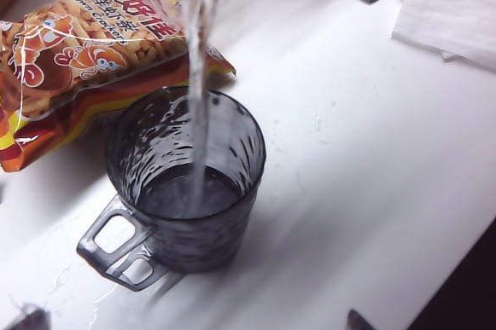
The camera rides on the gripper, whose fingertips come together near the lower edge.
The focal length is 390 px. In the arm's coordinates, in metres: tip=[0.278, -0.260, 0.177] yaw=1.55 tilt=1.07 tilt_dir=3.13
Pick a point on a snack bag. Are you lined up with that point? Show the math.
Snack bag: at (78, 59)
Where the gripper would land if lowered straight down: below the picture
Error right in the picture ≈ -0.091 m
Error up in the picture ≈ 0.172 m
Picture right, in the arm's axes = (cos(yaw), sin(yaw)) = (cos(1.55), sin(1.55)) = (0.021, 1.000)
Picture up, in the arm's axes = (-sin(yaw), cos(yaw)) = (-1.000, 0.021)
Move = error right × picture right + error up × picture up = -0.091 × (0.021, 1.000) + 0.172 × (-1.000, 0.021) = (-0.174, -0.087) m
Target = tip + move = (0.278, -0.260) + (-0.174, -0.087) = (0.104, -0.347) m
Distance to move = √((-0.174)² + (-0.087)²) = 0.195 m
Lined up (within 0.02 m)? 0.195 ≥ 0.02, so no
